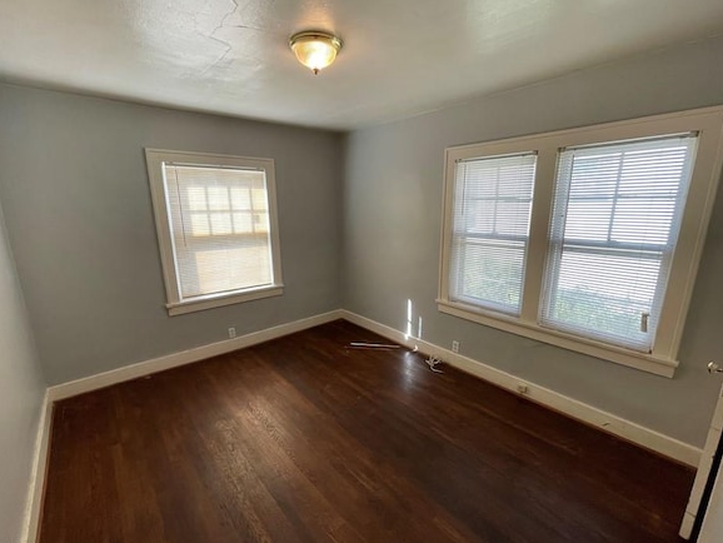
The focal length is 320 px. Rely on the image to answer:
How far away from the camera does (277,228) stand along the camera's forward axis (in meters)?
3.74

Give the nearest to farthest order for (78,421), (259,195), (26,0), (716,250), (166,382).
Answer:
(26,0)
(716,250)
(78,421)
(166,382)
(259,195)

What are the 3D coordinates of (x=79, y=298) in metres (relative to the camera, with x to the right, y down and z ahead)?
(-2.37, 0.23, 2.65)

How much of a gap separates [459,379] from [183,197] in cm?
315

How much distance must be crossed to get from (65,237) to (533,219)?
12.1 ft

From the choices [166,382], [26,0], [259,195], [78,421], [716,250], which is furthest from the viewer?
[259,195]

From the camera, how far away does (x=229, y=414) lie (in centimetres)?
250

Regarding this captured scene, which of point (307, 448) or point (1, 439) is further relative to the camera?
point (307, 448)

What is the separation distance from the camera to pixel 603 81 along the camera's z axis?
6.84 feet

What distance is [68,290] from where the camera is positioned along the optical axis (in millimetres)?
2591

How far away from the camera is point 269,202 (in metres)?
3.64

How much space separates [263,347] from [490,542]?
283 cm

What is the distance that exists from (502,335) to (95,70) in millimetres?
3529

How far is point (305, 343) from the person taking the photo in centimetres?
380

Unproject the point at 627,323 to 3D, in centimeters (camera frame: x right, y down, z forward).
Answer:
(176, 35, 215)

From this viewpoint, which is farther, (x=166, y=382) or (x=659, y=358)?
(x=166, y=382)

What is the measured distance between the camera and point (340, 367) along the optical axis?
3244 millimetres

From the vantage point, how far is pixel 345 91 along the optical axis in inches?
98.7

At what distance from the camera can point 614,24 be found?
1.61 meters

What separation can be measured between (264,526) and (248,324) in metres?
2.34

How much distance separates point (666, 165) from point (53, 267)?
431cm

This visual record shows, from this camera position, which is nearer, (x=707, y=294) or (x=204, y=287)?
(x=707, y=294)

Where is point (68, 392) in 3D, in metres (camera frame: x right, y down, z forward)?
(-2.52, 1.04, 2.68)
